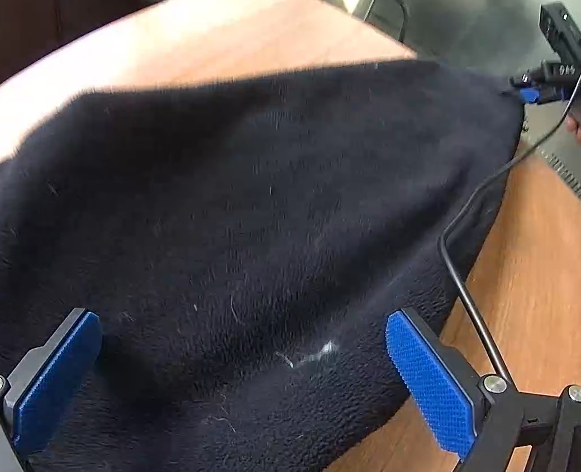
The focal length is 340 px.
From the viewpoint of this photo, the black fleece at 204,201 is 15 cm away.
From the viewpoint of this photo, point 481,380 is 7 cm away.
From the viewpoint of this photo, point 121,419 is 10 cm away.
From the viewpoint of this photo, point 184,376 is 11 cm away.
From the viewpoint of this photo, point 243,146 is 17 cm away.
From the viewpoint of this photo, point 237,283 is 13 cm away.
